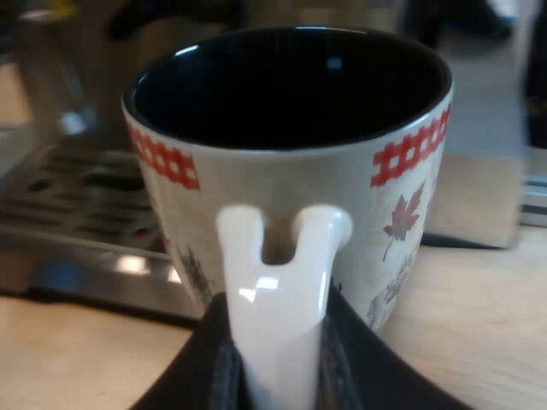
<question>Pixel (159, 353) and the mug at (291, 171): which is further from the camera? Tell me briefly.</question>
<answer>I think pixel (159, 353).</answer>
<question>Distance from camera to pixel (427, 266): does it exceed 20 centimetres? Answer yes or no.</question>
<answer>yes</answer>
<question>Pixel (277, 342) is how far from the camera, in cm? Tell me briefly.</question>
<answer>Close to 9.0 centimetres.</answer>
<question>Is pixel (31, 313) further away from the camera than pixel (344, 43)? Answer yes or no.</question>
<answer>yes</answer>
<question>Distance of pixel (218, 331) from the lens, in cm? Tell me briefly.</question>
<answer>8.8 centimetres.</answer>
